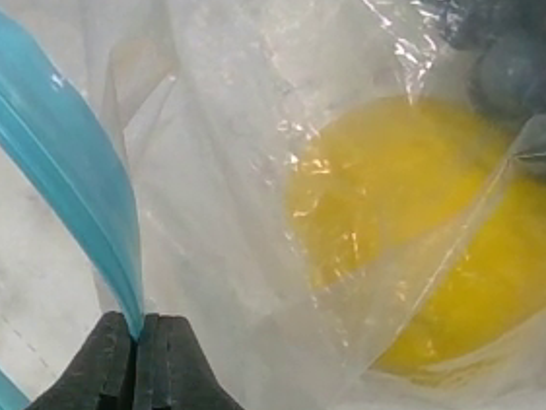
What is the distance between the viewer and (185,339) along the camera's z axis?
128 mm

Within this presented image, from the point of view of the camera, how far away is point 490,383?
257 mm

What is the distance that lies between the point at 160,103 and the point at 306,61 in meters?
0.049

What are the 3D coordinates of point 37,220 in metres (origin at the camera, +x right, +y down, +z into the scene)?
(-0.085, 0.006, 0.296)

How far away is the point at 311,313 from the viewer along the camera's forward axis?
0.252 metres

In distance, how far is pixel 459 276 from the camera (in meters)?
0.214

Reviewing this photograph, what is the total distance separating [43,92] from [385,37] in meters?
0.146

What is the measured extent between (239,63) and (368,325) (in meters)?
0.090

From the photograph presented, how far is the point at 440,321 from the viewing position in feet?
0.713

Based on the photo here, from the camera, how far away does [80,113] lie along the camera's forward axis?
0.123 metres

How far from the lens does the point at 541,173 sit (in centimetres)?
20.8

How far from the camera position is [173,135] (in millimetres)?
269

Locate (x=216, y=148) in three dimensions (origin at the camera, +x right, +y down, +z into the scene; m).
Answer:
(-0.018, -0.018, 0.265)

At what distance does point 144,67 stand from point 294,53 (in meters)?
0.049

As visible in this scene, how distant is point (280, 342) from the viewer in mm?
272

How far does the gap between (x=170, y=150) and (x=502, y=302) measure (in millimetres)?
113

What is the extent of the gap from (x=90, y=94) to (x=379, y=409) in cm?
13.9

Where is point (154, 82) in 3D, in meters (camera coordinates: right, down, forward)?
(-0.039, -0.039, 0.269)
